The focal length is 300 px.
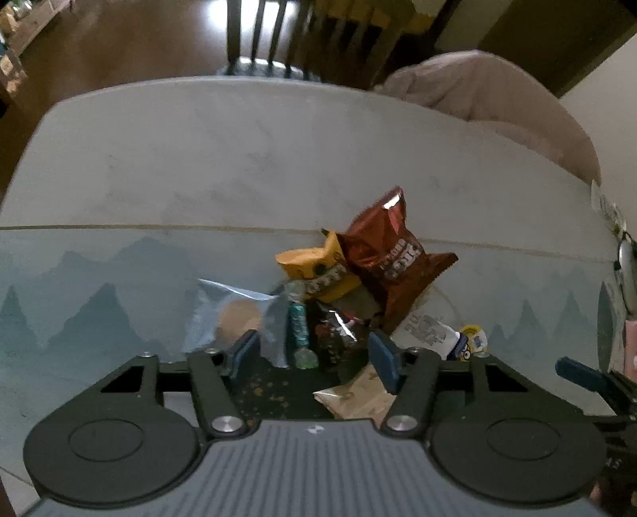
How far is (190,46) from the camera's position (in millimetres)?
1166

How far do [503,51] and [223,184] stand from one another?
2.079 metres

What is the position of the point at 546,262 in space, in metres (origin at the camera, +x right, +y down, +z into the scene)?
(0.319, -0.005, 0.323)

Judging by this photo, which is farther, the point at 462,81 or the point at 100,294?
the point at 462,81

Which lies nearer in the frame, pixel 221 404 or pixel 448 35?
pixel 221 404

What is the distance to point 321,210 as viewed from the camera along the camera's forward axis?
0.266 metres

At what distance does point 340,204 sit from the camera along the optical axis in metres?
0.271

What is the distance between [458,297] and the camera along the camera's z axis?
27.8 centimetres

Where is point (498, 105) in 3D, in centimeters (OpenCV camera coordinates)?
(37.0, -32.3, 45.4)

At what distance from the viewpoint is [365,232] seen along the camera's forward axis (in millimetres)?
232

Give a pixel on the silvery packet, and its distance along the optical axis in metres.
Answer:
[235, 313], 0.223 metres

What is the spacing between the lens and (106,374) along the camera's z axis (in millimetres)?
193

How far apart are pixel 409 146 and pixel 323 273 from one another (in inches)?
7.38

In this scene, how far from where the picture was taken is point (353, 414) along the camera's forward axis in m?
0.205

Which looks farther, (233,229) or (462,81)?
(462,81)

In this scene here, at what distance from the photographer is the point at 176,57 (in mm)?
1131

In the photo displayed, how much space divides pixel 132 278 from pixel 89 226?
0.236ft

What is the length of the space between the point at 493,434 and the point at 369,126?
0.317m
